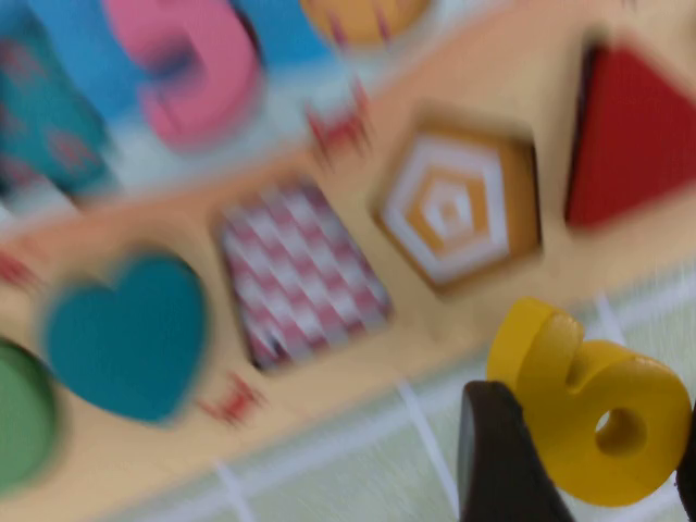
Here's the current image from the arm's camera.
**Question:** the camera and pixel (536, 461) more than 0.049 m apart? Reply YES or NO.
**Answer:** YES

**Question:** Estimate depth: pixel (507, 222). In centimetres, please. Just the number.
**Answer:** 14.1

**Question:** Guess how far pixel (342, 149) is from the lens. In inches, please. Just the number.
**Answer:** 5.5

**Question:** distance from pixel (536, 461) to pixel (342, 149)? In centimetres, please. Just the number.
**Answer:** 7.7

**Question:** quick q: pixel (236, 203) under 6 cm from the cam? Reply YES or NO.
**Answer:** NO

